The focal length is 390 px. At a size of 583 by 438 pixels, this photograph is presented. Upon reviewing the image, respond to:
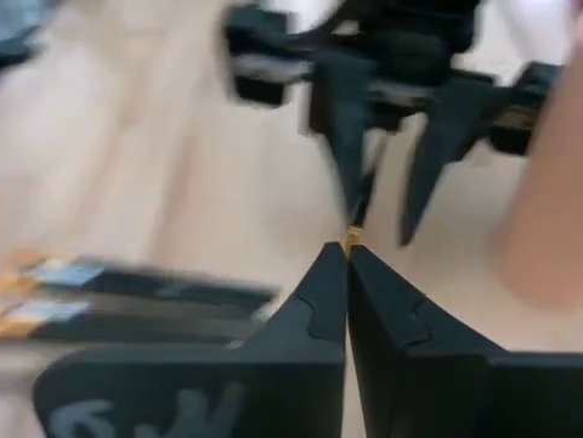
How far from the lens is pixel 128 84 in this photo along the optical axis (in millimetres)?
354

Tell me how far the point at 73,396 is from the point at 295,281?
0.191 metres

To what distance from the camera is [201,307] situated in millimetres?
220

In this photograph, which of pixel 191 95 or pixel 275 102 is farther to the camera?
pixel 191 95

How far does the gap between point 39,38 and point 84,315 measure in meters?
0.339

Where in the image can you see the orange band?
(352,239)

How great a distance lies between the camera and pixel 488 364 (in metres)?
0.035

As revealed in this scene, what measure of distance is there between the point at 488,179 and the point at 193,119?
222mm

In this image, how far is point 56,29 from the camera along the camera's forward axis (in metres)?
0.428

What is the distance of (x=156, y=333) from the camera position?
21.4 centimetres

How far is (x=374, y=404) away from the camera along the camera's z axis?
7.5 centimetres

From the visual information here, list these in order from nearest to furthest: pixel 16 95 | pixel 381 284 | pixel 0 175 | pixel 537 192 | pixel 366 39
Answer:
pixel 381 284 → pixel 537 192 → pixel 366 39 → pixel 0 175 → pixel 16 95

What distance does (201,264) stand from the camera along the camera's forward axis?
0.238m

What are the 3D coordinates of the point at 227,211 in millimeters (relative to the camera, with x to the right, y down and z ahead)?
(-41, -5, 259)

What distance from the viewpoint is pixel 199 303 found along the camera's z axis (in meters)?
0.221

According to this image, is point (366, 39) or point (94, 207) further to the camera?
point (94, 207)

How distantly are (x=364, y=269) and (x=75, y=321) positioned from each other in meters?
0.198

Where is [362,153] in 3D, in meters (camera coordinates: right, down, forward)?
(0.032, -0.029, 0.174)
